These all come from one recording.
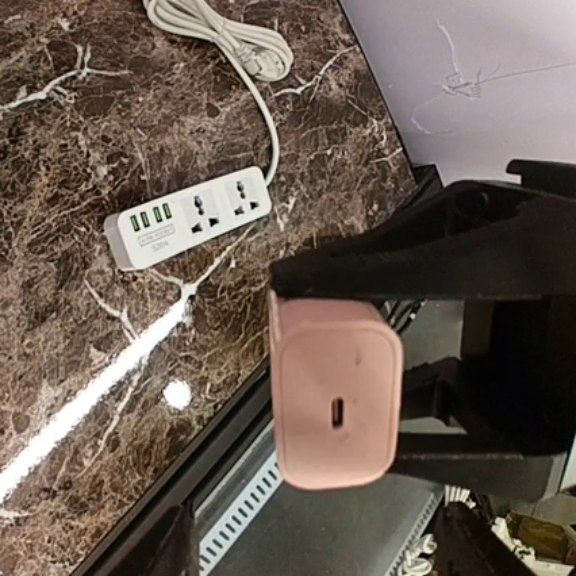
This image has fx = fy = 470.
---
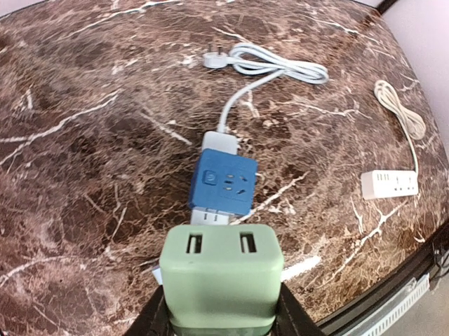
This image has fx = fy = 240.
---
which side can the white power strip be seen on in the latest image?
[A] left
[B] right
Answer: B
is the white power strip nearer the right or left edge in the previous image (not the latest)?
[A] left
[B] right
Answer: A
